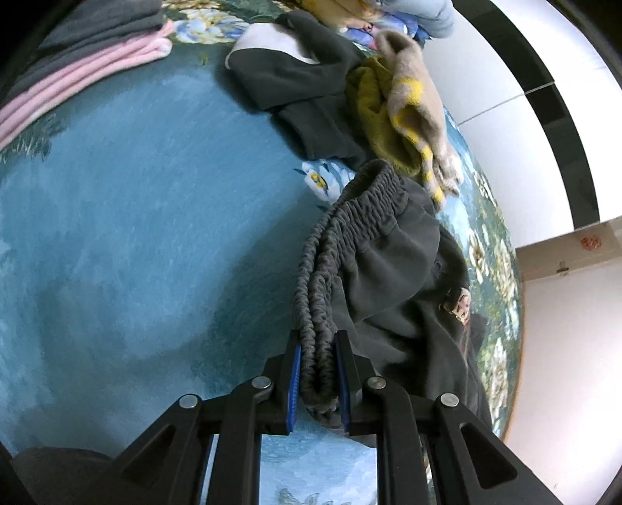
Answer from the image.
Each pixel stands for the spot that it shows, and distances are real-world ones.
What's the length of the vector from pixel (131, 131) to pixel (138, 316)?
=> ~179 millimeters
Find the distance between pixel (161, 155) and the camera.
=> ~170 millimeters
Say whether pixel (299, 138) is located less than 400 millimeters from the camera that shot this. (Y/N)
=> Y
